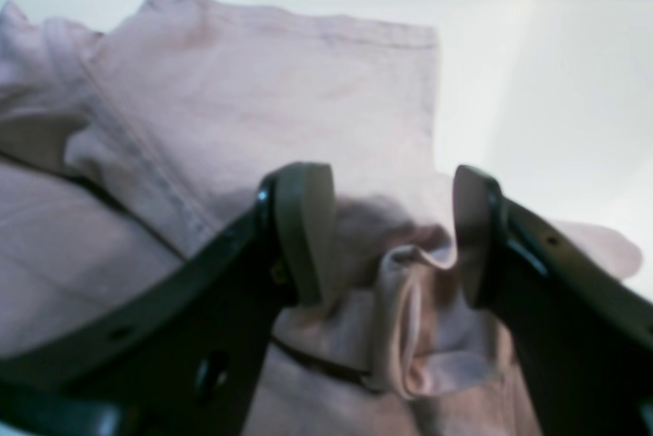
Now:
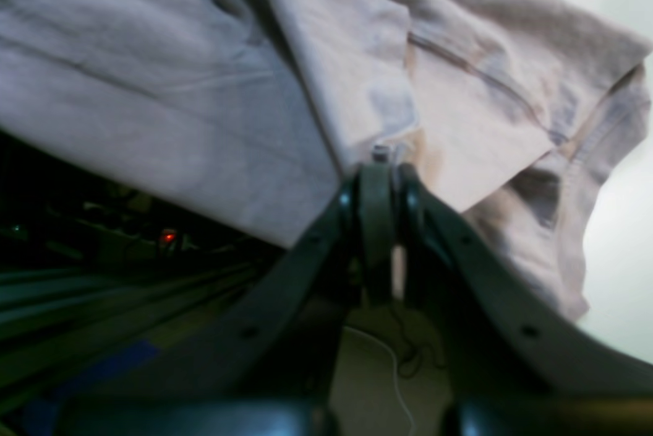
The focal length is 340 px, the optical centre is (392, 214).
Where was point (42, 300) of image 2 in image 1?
out of view
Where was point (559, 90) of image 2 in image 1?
hidden
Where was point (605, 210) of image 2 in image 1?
hidden
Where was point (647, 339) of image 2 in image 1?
out of view
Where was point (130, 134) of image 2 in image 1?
out of view
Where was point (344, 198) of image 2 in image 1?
on the gripper
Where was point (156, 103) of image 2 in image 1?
out of view
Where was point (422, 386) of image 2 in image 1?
out of view
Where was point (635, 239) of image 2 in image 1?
hidden
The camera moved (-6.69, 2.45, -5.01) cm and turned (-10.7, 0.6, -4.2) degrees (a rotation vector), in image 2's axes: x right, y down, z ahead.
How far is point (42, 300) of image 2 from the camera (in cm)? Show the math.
In image 1: out of view, so can't triangulate
Depth by eye ~ 19.6 cm
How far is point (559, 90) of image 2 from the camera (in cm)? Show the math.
In image 1: hidden, so can't triangulate
Depth by eye ~ 20.3 cm
